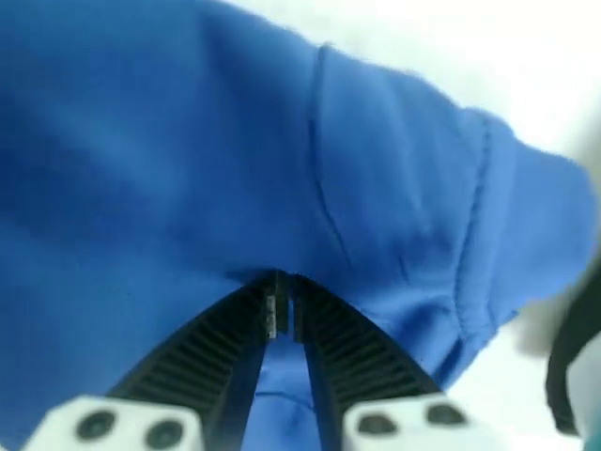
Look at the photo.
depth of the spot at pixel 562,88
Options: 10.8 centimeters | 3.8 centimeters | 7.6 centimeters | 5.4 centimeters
10.8 centimeters
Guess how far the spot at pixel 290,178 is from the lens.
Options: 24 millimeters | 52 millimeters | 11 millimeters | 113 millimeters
113 millimeters
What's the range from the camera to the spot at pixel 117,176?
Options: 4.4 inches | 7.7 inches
4.4 inches
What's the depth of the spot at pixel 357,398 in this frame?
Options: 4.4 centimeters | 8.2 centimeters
8.2 centimeters
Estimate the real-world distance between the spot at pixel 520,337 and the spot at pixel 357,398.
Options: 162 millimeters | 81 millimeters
81 millimeters
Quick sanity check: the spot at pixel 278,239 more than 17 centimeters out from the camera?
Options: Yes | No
No
